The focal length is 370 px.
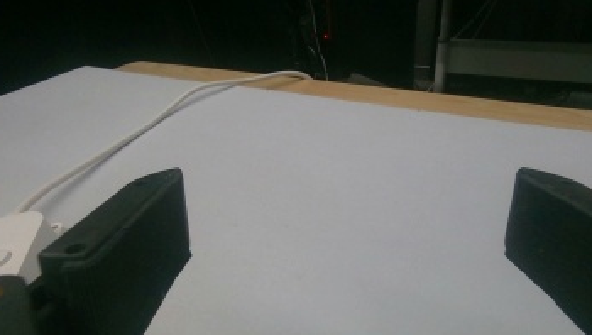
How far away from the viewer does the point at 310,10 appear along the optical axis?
6.816 ft

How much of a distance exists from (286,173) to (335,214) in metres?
0.072

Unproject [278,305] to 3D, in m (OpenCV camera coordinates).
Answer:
(-0.010, 0.081, 0.218)

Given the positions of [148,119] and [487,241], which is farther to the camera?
[148,119]

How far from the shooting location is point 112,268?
0.210ft

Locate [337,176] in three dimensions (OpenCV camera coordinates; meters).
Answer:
(0.037, 0.008, 0.324)

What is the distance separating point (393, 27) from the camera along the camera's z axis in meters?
1.969

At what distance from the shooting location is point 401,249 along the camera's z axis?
24.5 centimetres

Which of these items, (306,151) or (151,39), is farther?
(151,39)

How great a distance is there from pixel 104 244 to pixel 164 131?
1.271ft

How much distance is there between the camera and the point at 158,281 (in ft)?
0.260

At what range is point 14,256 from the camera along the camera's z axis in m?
0.226

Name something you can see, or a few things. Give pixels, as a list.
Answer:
- cord (144, 127)

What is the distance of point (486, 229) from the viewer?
0.254m

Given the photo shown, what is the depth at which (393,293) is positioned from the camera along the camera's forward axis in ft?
0.713

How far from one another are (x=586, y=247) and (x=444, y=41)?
1886 mm

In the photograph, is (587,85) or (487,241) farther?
(587,85)

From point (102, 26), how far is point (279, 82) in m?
0.889
